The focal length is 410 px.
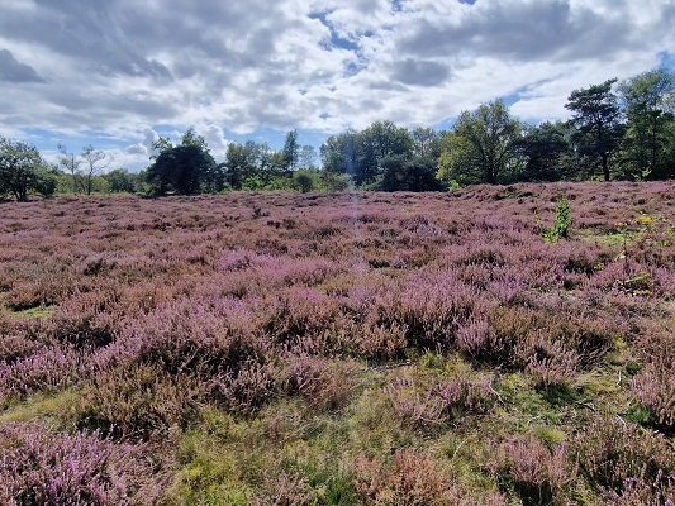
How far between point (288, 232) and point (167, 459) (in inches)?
390

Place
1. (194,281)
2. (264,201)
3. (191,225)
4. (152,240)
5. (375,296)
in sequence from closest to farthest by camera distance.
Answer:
(375,296)
(194,281)
(152,240)
(191,225)
(264,201)

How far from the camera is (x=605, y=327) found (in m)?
4.32

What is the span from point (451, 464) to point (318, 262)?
5.32 m

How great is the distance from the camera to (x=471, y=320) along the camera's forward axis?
4453 millimetres

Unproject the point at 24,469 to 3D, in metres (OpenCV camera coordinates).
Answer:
(-1.77, 1.23, 2.28)

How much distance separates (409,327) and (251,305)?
194 centimetres

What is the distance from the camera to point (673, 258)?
24.0 ft

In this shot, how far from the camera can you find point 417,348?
4227 millimetres

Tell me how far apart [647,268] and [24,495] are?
7.99 meters

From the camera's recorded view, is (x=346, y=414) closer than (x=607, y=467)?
No

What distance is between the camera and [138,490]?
90.4 inches

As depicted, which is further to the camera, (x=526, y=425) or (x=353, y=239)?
(x=353, y=239)

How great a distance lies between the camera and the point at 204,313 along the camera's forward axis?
15.4 ft

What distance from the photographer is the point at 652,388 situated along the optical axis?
3.14 m

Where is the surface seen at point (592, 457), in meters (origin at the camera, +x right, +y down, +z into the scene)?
(1.55, 1.25, 2.54)

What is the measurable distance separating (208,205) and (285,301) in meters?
22.7

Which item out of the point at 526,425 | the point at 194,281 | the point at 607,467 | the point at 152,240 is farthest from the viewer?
the point at 152,240

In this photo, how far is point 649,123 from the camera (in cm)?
4562

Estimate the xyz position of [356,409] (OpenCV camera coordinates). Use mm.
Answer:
(142, 1216, 3186)

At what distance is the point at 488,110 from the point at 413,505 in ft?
165

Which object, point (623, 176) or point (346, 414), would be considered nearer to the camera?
point (346, 414)

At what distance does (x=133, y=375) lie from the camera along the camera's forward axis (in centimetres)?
347
